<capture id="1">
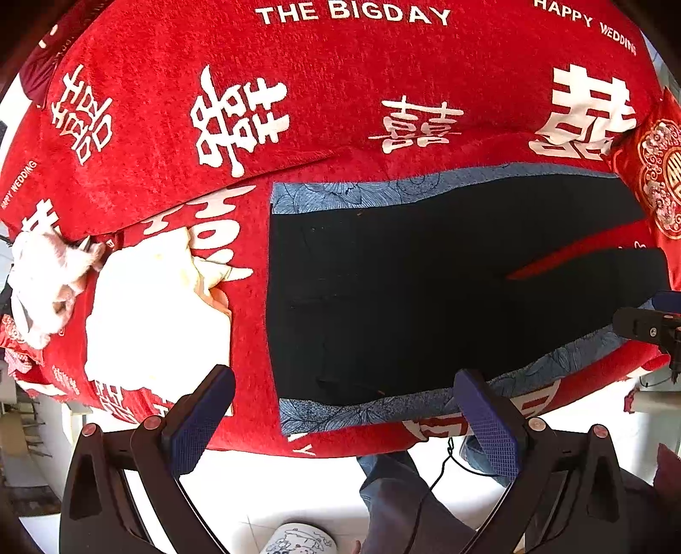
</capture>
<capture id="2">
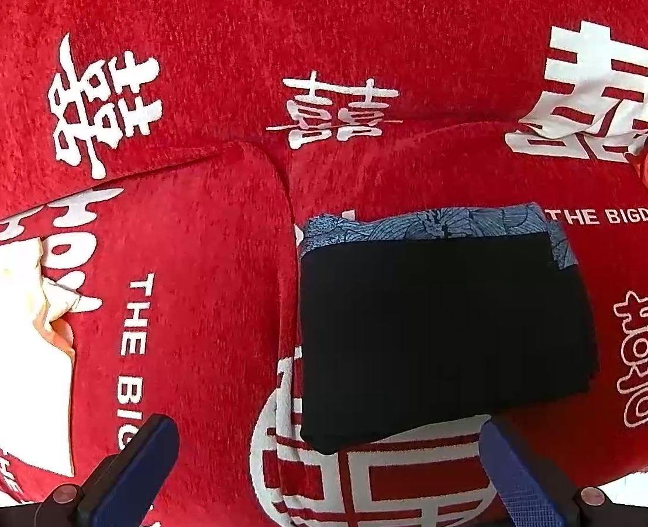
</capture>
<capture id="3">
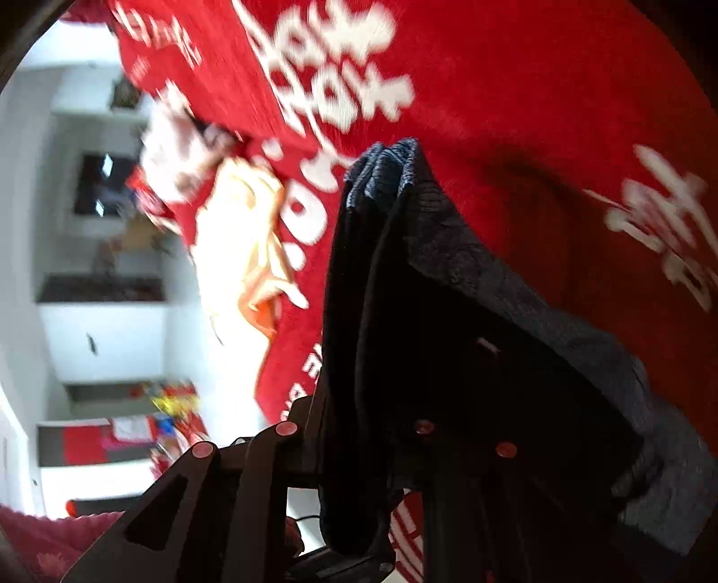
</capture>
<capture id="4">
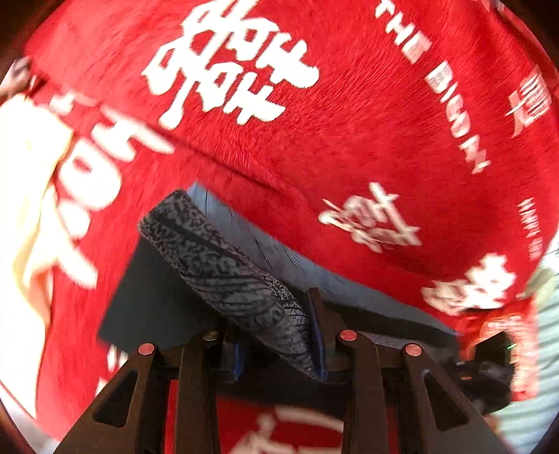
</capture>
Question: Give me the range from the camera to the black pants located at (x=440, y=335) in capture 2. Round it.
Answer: 11 inches.

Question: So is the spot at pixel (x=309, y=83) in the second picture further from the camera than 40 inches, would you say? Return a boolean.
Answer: False

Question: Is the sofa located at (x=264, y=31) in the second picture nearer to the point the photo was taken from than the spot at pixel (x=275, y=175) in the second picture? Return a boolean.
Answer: True

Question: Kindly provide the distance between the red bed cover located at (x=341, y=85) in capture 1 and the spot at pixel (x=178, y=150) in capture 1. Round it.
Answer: 13 inches.

